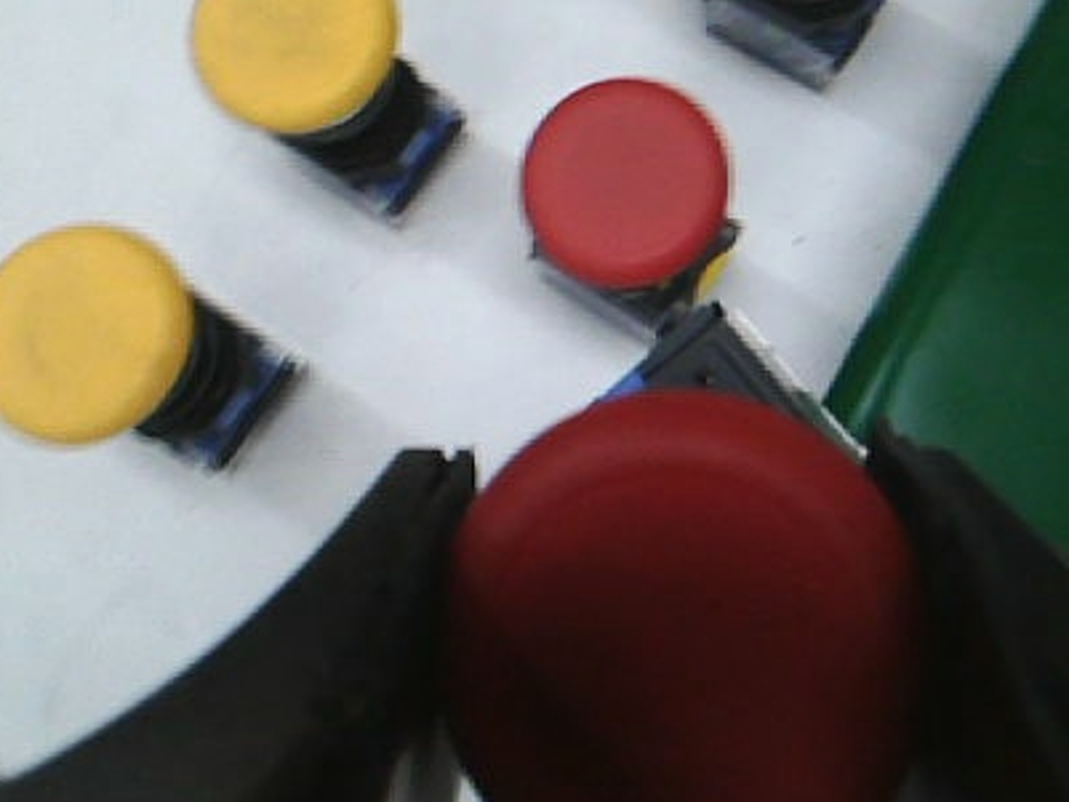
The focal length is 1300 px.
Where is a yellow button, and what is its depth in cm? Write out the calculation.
Position in the image: (86, 315)
Edges: (82, 225), (82, 440)
Apparent size = 440 - 225 = 215 px
Real size ≈ 3.7 cm
Depth = focal length · real size / apparent size = 1300 · 3.7 / 215 = 22.4 cm
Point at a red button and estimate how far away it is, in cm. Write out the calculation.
Position in the image: (683, 627)
Edges: (446, 650), (918, 650)
Apparent size = 918 - 446 = 472 px
Real size ≈ 3.7 cm
Depth = focal length · real size / apparent size = 1300 · 3.7 / 472 = 10.2 cm
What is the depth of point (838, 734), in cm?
9.9
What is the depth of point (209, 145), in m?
0.309
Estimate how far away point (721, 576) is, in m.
0.100
